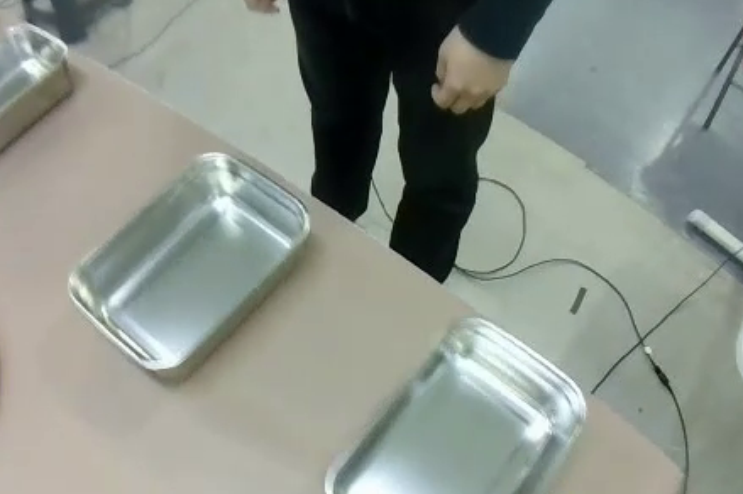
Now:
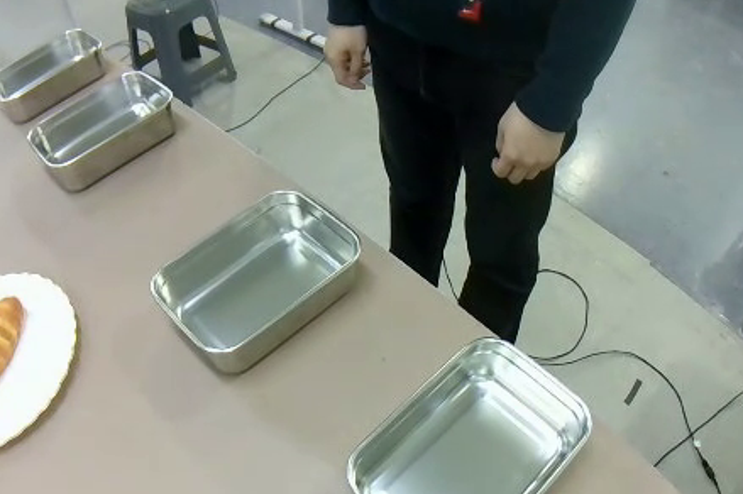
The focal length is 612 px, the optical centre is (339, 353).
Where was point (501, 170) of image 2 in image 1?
[444, 100]
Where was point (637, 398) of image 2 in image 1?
[582, 306]
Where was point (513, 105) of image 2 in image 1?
[456, 30]
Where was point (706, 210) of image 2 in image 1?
[639, 107]
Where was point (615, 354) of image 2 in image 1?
[556, 262]
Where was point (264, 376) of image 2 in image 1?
[213, 377]
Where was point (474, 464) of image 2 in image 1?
[459, 454]
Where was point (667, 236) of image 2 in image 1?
[601, 135]
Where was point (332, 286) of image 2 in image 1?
[283, 267]
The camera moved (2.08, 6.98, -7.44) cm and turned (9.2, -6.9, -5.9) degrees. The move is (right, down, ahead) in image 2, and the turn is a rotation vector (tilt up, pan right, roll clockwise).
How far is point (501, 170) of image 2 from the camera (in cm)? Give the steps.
Match in image 1: (444, 100)
Lens distortion: too large to triangulate
Depth ≈ 82.6 cm
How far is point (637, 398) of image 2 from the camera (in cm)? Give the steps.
Match in image 1: (582, 306)
Lens distortion: too large to triangulate
Depth ≈ 149.2 cm
